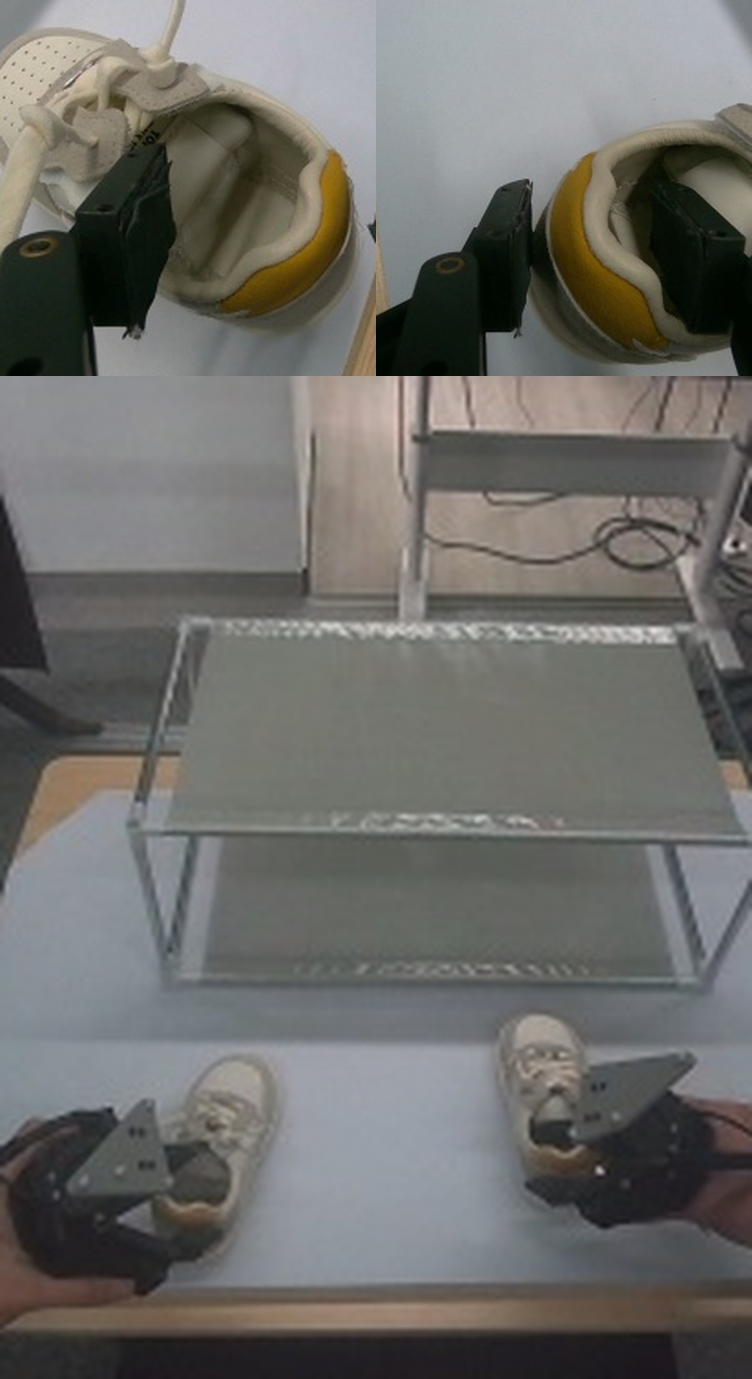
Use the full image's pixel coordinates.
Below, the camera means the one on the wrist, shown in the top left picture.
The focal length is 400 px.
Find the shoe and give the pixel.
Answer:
(174, 190)

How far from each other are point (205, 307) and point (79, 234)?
0.041 m

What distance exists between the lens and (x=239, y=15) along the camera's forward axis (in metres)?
0.196

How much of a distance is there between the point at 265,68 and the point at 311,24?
0.033 m

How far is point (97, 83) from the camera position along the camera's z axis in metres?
0.115

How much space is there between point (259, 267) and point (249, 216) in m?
0.060

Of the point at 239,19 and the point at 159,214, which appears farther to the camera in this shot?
the point at 239,19

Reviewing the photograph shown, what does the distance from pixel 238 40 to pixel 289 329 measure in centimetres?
13.4

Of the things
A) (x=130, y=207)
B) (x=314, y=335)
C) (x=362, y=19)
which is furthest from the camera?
(x=362, y=19)

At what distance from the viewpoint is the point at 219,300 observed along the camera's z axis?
0.320 feet

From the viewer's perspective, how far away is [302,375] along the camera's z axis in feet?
0.462

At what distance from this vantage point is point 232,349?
149 mm

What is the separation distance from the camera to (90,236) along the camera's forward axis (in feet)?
0.252

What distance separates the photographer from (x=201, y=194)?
0.130m

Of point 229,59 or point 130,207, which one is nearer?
point 130,207

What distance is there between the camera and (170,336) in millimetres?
155

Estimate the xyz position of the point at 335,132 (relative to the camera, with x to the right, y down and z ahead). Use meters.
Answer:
(0.064, -0.025, 0.166)

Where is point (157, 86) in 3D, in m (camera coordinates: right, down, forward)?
(-0.007, -0.026, 0.105)
